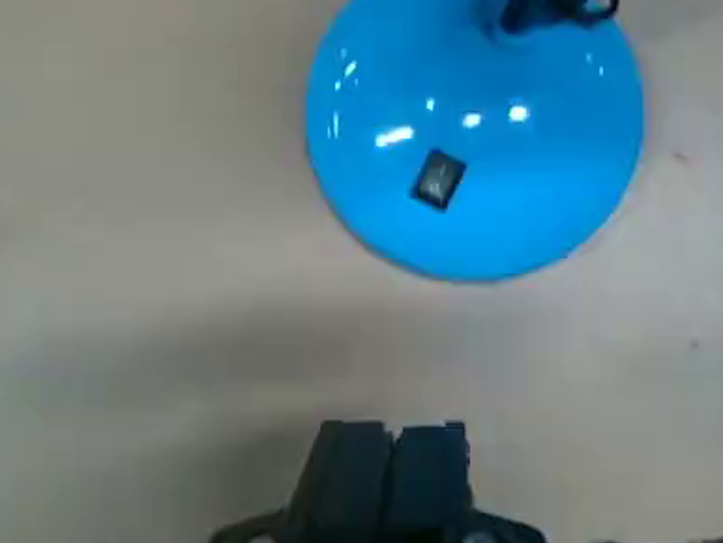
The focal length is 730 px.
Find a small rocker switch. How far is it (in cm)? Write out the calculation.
Pixel: (437, 178)
Opposite edges: (426, 203), (450, 156)
Size in pixels = √((450 - 426)² + (203 - 156)²) = 53 px
True size ≈ 1.9 cm
Depth = focal length · true size / size in pixels = 730 · 1.9 / 53 = 26.2 cm
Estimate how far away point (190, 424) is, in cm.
29.4
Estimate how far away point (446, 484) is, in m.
0.121
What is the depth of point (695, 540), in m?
0.293
